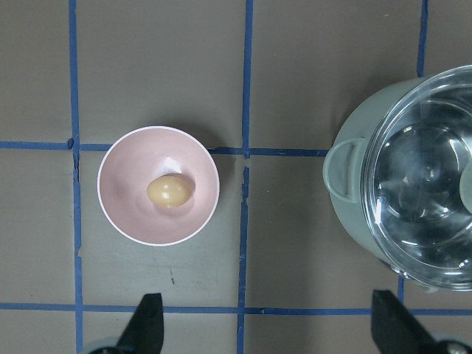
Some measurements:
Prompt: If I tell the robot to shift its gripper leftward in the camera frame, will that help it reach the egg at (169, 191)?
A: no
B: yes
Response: B

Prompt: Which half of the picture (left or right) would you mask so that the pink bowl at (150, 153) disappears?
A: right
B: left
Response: B

